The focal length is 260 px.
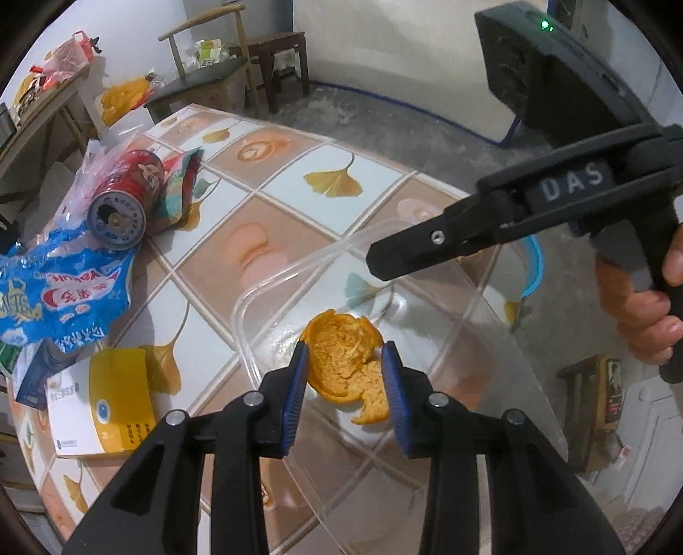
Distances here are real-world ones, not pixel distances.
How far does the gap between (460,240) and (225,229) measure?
0.177 metres

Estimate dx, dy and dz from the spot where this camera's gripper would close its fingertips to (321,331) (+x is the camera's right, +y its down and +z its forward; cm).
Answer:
(-1.1, -1.2, 0.7)

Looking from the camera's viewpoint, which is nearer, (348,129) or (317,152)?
(317,152)

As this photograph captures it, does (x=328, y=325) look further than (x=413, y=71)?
No

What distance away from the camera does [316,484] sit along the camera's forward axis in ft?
0.374

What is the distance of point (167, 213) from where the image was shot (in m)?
0.197

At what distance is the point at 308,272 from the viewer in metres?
0.173

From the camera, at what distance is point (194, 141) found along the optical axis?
0.272 metres

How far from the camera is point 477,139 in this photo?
1.058 metres

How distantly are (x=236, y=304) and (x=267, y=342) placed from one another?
0.117ft

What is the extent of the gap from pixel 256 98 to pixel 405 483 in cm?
148.1

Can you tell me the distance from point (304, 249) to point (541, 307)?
830 millimetres

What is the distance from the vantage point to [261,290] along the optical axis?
0.170 metres

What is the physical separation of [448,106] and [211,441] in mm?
1492

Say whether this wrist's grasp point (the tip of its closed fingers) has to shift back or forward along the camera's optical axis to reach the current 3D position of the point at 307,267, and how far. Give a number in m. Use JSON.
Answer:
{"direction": "forward", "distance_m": 0.045}

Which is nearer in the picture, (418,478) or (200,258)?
(418,478)

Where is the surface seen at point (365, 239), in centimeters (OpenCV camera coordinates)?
(1.6, -3.4, 18.2)

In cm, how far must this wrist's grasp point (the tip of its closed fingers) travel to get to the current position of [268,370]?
4.8

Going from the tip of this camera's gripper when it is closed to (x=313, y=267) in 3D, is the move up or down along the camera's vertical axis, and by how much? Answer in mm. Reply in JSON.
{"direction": "up", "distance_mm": 48}

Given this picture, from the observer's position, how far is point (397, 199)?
0.199m

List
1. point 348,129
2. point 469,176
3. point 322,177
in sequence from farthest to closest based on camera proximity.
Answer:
point 348,129 → point 469,176 → point 322,177

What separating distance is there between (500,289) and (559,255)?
3.081ft

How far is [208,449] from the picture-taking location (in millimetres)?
62

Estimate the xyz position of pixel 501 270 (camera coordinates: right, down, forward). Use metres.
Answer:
(0.122, -0.013, 0.175)

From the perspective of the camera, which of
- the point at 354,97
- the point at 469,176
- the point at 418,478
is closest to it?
the point at 418,478

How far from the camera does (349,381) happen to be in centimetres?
12.9

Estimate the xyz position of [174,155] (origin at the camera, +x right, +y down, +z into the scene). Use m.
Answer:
(-0.220, -0.174, 0.262)
